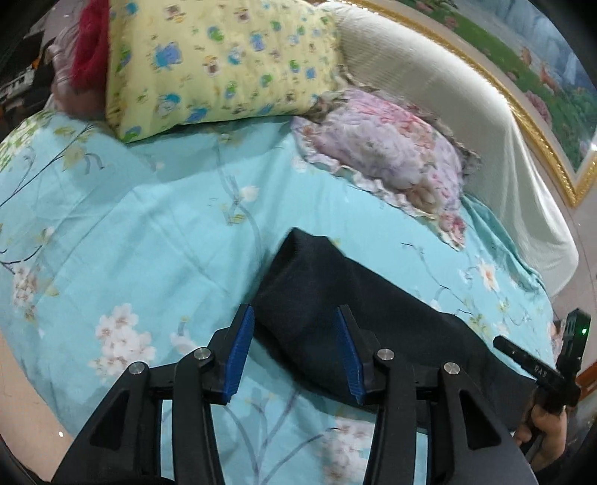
Query: Relative to the camera, is the point at (174,257) nearer than the point at (266,194)?
A) Yes
B) No
Result: A)
Query: Tell which is farther away: the point at (468,332) or the point at (349,281).
A) the point at (468,332)
B) the point at (349,281)
Result: A)
Query: Ranking the point at (444,144) and the point at (306,378) by distance from the camera, which comes out farther?
A) the point at (444,144)
B) the point at (306,378)
Result: A)
Query: Along the viewing direction, how far away is the point at (115,211)?
A) 16 cm
B) 5 cm
C) 9 cm
Result: A)
